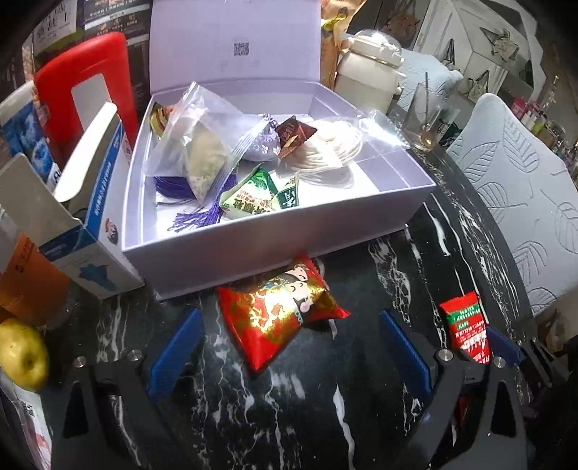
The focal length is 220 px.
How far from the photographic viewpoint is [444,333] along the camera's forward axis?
0.468 ft

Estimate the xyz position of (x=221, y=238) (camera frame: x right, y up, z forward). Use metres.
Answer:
(-0.031, 0.003, 0.103)

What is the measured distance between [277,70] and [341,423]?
358 millimetres

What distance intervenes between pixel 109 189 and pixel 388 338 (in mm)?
176

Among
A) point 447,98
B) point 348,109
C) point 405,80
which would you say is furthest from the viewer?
point 405,80

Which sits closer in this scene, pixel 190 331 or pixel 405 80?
pixel 190 331

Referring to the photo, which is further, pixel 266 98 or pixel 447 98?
pixel 447 98

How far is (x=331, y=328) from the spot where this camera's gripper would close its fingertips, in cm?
3.6

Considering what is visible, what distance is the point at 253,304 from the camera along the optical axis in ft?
0.35

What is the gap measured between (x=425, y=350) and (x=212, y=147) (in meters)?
0.18

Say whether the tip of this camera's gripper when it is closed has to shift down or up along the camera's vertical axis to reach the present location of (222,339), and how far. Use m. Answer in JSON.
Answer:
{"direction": "down", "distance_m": 0.023}

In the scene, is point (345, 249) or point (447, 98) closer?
point (345, 249)

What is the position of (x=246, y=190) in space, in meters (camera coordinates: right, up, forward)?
(-0.031, 0.040, 0.159)

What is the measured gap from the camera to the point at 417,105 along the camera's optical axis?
0.27m

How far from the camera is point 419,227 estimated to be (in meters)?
0.20

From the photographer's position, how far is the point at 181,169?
0.476ft

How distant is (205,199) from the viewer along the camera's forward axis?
0.16 metres

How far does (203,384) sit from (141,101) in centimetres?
31.2

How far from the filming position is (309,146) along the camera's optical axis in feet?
0.64

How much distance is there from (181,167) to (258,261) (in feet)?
0.30

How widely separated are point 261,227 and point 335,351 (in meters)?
0.09

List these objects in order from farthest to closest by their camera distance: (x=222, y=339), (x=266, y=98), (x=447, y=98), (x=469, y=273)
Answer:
1. (x=447, y=98)
2. (x=266, y=98)
3. (x=469, y=273)
4. (x=222, y=339)

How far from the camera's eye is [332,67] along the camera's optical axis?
0.806 ft

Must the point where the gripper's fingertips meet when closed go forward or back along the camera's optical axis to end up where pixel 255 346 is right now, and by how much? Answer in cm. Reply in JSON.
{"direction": "back", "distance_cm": 3.4}

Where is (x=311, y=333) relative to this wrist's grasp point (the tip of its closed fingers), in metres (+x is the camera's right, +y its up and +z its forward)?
(0.016, -0.022, 0.002)

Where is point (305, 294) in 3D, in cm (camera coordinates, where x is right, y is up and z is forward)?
(0.9, -2.6, 11.2)

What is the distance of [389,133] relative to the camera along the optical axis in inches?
7.02
